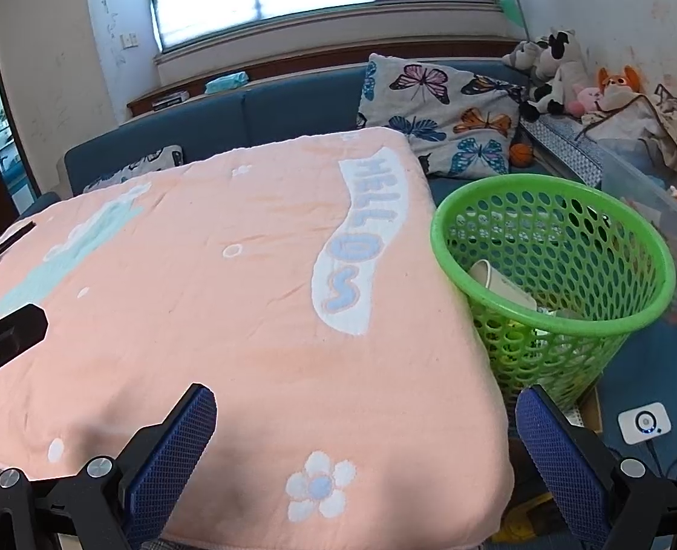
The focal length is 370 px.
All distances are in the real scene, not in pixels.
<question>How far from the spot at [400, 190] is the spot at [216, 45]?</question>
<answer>197.7 cm</answer>
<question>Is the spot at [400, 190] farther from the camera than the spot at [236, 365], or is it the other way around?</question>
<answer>the spot at [400, 190]</answer>
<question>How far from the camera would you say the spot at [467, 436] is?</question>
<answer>20.8 cm</answer>
